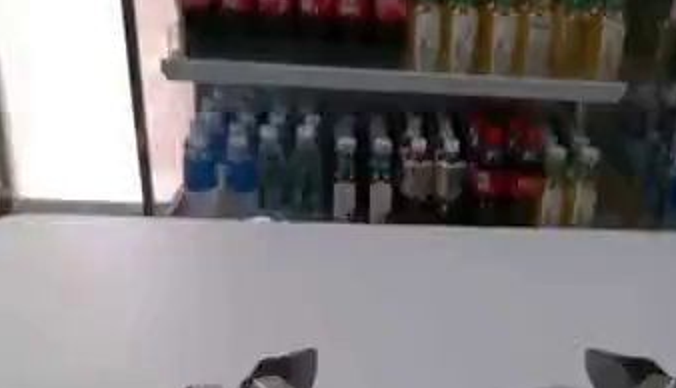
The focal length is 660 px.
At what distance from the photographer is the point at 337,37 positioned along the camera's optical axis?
49.63 inches

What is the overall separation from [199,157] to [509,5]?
67.1 centimetres

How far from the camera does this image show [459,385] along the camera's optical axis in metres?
0.380

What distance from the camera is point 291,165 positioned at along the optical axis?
53.27 inches

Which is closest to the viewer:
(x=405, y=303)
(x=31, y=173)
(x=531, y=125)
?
(x=405, y=303)

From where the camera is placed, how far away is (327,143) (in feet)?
4.587

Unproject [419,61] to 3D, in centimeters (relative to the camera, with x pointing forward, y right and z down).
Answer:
(125.8, 15.7, -25.4)

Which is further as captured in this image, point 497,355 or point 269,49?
point 269,49

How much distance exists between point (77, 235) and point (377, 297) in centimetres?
24.1

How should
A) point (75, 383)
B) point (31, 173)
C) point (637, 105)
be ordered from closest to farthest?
point (75, 383), point (637, 105), point (31, 173)

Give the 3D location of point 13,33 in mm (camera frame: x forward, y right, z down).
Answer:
(1927, -884, -442)

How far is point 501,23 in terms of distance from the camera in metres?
1.223

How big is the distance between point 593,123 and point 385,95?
0.476m

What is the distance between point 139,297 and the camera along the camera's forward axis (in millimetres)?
462

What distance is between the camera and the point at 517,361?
0.400m

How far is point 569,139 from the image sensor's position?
1.393 m

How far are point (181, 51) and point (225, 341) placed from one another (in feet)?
3.188

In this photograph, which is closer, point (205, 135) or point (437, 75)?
point (437, 75)

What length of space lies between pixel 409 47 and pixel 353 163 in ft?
0.843

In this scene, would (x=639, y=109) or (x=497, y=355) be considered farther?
(x=639, y=109)

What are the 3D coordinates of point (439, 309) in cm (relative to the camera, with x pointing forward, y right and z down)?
(45.0, 7.0, 7.9)

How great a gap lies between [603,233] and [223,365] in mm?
340

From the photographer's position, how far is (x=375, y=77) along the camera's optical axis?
1.240 meters
